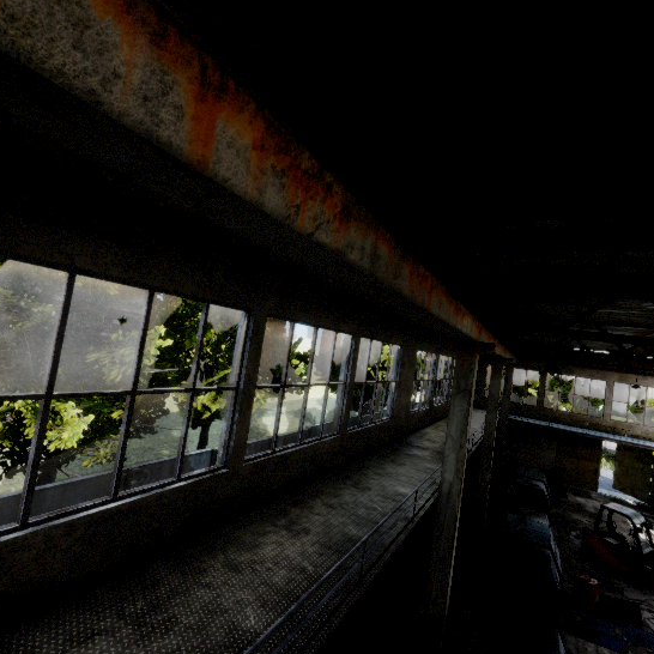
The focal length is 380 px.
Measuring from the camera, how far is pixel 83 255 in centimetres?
407

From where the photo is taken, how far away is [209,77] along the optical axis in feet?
4.92

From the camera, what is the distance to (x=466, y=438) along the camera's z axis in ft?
29.3

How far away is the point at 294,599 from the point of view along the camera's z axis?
4.79 meters

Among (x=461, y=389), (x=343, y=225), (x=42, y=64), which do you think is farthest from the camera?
(x=461, y=389)

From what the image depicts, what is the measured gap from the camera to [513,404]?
28.2 m

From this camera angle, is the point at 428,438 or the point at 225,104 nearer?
the point at 225,104

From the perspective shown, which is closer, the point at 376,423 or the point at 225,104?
the point at 225,104

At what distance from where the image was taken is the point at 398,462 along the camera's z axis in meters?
11.4

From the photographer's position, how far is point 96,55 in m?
1.15

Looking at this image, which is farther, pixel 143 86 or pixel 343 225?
pixel 343 225

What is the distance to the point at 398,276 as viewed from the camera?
360 centimetres

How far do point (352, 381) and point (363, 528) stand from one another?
3.94 m

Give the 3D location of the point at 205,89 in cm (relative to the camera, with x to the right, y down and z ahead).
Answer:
(-46, -92, 149)

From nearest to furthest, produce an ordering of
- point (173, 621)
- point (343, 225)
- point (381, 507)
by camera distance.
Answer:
1. point (343, 225)
2. point (173, 621)
3. point (381, 507)

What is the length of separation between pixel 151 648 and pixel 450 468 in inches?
269

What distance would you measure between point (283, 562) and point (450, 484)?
15.8ft

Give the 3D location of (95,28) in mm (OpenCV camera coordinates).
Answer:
(-669, -870, 1140)

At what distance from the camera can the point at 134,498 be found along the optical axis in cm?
493

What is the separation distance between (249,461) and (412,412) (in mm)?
10174

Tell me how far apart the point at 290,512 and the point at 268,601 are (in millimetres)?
2503

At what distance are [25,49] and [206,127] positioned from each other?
593mm

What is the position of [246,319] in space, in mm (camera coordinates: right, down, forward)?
(-1319, -136, 6462)
